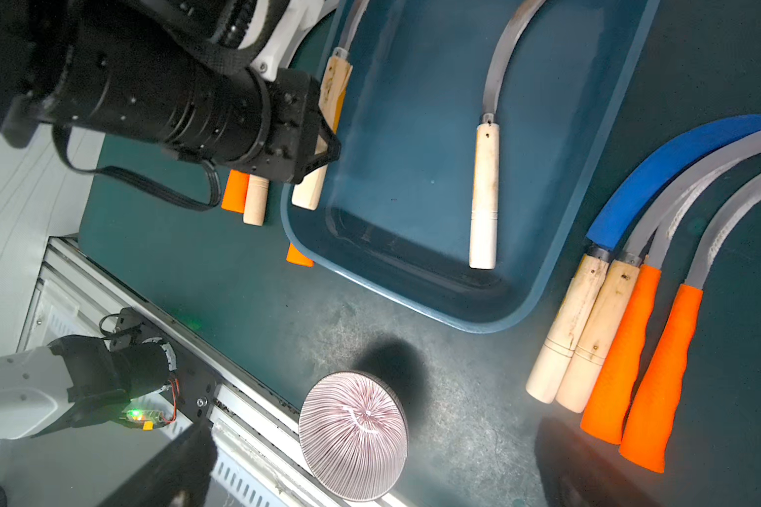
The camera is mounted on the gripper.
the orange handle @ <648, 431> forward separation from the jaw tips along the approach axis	0.121 m
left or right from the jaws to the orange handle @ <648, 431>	right
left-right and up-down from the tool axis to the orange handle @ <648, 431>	0.229 m right, 0.153 m down
